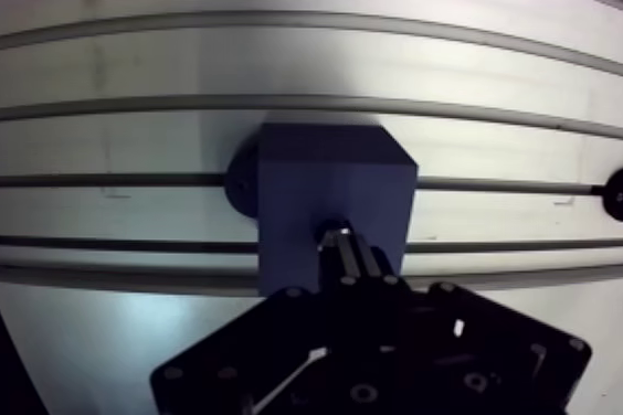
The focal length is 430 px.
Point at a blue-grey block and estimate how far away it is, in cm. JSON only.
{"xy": [338, 169], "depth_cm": 19.0}
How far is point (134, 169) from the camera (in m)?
0.262
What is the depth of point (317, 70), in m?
0.236
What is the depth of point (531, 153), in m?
0.257
